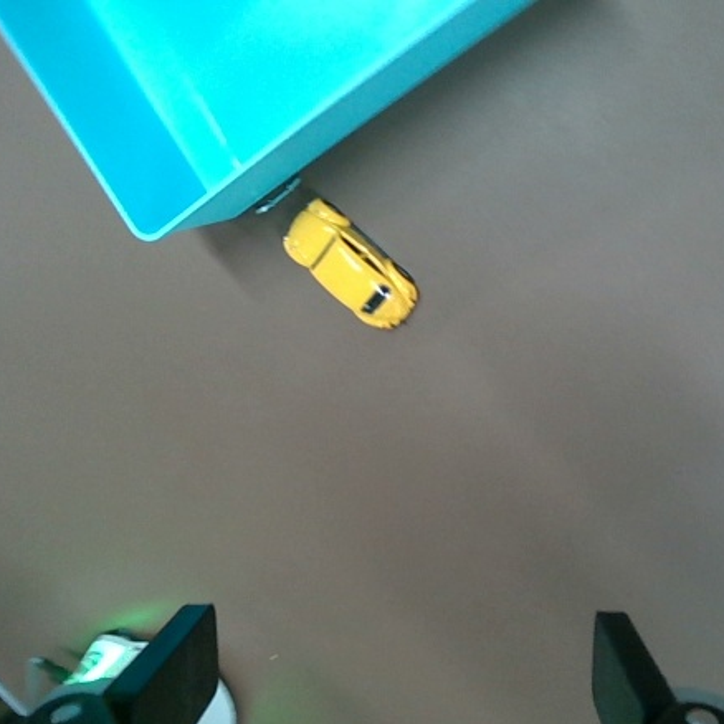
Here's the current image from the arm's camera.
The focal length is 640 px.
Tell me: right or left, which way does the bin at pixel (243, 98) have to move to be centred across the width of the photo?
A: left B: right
B
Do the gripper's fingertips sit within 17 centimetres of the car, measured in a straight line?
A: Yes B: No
B
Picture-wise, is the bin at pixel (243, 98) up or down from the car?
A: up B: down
A
